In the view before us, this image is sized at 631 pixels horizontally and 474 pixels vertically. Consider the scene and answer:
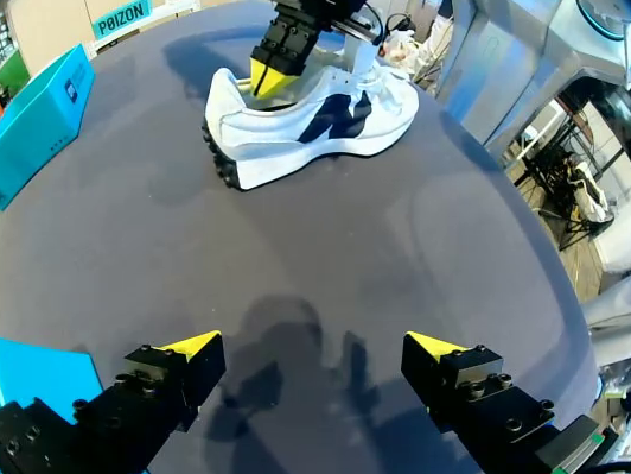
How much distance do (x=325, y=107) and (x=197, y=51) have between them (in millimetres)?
456

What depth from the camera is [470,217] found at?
11.10 inches

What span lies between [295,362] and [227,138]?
0.209 metres

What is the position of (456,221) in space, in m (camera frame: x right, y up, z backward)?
(0.174, 0.020, -0.276)

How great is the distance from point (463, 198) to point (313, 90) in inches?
9.25

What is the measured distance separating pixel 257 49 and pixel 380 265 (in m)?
0.235

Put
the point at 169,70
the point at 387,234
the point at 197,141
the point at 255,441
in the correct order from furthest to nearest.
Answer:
1. the point at 169,70
2. the point at 197,141
3. the point at 387,234
4. the point at 255,441

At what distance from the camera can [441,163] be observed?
315 millimetres

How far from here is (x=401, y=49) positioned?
1.653 meters

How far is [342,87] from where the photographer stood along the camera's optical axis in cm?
21.1

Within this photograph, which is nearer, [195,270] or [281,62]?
[281,62]

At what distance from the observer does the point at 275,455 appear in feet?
0.520

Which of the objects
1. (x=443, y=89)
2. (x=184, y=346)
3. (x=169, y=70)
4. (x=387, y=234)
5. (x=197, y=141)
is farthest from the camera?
(x=443, y=89)

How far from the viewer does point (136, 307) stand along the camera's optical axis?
0.654ft

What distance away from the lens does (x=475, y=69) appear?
488 millimetres

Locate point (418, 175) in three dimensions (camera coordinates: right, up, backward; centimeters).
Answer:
(13.2, 8.0, -29.9)

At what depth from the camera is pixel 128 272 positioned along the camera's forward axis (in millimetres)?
212

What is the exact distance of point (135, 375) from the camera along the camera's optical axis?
0.184ft

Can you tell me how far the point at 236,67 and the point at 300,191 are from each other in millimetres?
320

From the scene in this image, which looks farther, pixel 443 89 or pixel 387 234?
pixel 443 89

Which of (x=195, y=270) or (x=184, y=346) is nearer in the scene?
(x=184, y=346)

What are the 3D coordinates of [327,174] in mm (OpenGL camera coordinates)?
(14, 72, -283)

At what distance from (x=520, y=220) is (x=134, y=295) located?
520mm
